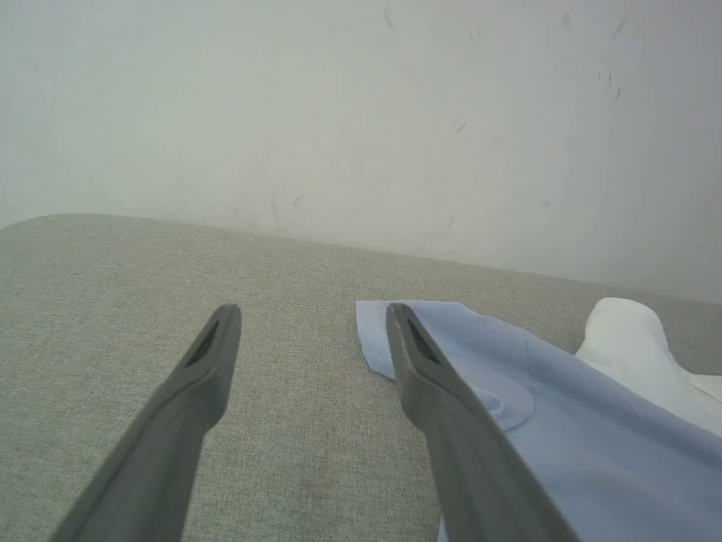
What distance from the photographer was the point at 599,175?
0.539 meters

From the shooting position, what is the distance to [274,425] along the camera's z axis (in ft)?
0.652

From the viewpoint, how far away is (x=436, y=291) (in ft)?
1.159

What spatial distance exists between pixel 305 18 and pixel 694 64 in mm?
475

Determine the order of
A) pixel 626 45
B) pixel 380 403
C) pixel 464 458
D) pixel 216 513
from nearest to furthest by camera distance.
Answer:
1. pixel 464 458
2. pixel 216 513
3. pixel 380 403
4. pixel 626 45

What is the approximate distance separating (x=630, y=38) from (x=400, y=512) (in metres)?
0.558

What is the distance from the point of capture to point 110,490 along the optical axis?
0.052 m

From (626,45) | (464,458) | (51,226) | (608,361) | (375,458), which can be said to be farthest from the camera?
(626,45)

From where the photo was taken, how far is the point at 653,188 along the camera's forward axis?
551 millimetres

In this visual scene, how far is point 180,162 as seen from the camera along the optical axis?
1.708ft

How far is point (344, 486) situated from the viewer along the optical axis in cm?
17.9

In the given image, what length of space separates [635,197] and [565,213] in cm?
9.8

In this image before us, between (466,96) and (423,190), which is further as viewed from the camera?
(423,190)

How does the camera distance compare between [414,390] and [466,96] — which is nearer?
[414,390]

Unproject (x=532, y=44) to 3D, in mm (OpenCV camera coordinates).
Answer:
(202, -268, 446)

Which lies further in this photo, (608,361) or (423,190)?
(423,190)

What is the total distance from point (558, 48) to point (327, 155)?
0.308m

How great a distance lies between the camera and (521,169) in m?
0.534

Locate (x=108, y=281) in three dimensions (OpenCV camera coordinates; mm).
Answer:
(-207, 9, 286)

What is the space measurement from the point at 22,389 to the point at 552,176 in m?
0.608

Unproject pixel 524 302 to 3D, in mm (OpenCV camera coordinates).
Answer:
(153, 30, 367)

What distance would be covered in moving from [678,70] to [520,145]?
0.198 m

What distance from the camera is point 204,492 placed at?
16.6cm
